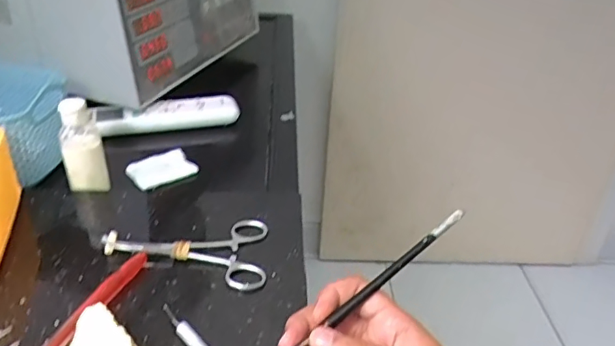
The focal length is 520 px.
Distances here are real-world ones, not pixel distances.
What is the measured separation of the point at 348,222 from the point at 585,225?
2.313 feet

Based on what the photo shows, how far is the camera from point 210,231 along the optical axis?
0.42 metres

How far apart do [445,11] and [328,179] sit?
78.1 centimetres

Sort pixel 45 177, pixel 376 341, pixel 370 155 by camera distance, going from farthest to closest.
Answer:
pixel 370 155 → pixel 45 177 → pixel 376 341

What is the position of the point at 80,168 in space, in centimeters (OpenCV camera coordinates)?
(-19.9, -0.4, 45.8)

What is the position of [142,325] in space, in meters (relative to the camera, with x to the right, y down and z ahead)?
(-0.109, 0.101, 0.344)

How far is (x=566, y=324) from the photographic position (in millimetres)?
1638

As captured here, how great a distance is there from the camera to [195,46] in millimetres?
681

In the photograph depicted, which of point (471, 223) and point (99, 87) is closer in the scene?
point (99, 87)

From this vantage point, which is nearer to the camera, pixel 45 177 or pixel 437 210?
pixel 45 177

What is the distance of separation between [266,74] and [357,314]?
51.3 cm

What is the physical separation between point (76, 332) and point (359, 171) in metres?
1.09

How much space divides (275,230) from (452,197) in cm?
101.2

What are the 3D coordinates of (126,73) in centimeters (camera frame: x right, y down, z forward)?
(-19.5, -10.7, 56.3)

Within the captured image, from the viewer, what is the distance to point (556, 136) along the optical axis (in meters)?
1.17

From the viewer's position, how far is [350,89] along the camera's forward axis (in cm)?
123.5

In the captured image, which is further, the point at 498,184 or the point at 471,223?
the point at 471,223

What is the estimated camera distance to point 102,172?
0.47 m

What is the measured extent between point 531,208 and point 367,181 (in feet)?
1.51

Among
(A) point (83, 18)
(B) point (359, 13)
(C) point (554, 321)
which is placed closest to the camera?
(A) point (83, 18)

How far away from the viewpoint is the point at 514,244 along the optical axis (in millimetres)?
1529

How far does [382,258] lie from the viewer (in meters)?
1.49

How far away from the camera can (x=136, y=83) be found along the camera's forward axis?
56.7 centimetres
